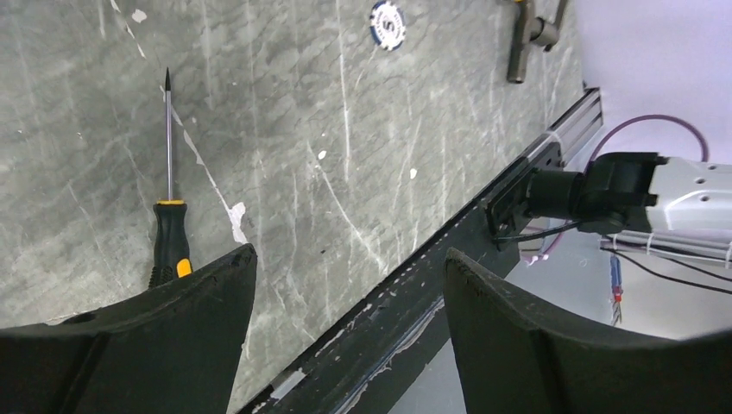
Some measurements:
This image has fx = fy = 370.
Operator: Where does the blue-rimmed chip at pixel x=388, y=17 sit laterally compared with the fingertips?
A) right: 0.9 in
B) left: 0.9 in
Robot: A)
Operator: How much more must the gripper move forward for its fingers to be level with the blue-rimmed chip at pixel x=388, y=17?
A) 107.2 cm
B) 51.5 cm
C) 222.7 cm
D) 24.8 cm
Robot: D)
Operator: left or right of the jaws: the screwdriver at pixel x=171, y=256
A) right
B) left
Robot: B)
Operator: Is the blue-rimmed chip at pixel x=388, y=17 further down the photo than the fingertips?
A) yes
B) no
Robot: B)
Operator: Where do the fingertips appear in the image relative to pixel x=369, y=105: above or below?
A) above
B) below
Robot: B)
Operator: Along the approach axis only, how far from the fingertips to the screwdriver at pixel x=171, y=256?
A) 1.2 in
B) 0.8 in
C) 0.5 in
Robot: A)
